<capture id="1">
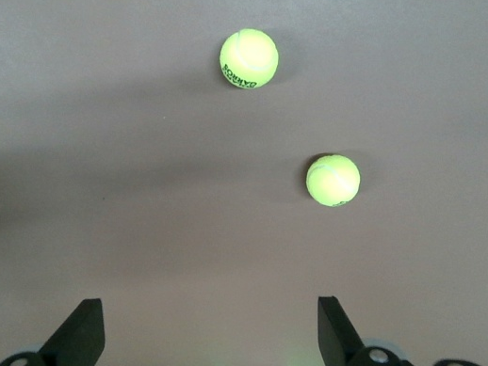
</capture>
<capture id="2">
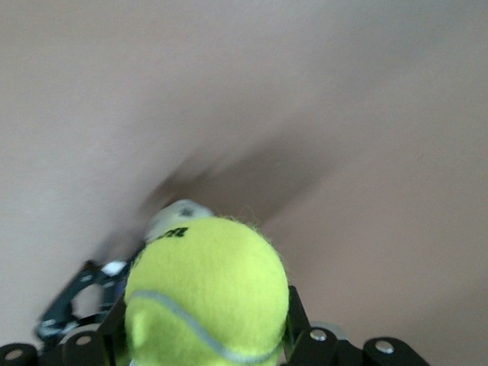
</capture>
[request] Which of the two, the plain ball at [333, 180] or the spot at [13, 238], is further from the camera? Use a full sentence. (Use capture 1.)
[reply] Of the plain ball at [333, 180] and the spot at [13, 238], the camera is farther from the spot at [13, 238].
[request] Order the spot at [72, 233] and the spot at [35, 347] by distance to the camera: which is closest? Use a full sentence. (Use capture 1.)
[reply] From the camera's viewpoint, the closer of the spot at [72, 233] and the spot at [35, 347] is the spot at [72, 233].
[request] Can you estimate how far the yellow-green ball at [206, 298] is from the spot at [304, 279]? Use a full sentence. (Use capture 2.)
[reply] The actual distance between the spot at [304, 279] and the yellow-green ball at [206, 298] is close to 0.334m.
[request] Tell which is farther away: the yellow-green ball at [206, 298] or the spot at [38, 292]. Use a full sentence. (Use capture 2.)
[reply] Of the yellow-green ball at [206, 298] and the spot at [38, 292], the one with the larger depth is the spot at [38, 292].
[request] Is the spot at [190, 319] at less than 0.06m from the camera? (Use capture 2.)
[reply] nope
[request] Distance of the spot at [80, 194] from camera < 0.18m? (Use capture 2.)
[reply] nope
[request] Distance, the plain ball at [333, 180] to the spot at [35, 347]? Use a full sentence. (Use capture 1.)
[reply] Taking depth into account, the plain ball at [333, 180] and the spot at [35, 347] are 0.588m apart.
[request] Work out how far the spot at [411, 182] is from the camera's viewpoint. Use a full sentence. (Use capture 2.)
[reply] The distance between the camera and the spot at [411, 182] comes out to 0.385m.
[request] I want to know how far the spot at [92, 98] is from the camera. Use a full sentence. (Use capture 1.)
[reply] In camera coordinates, the spot at [92, 98] has a depth of 0.469m.
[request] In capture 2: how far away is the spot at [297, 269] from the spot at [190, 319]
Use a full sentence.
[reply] The spot at [190, 319] and the spot at [297, 269] sit about 0.326m from each other.
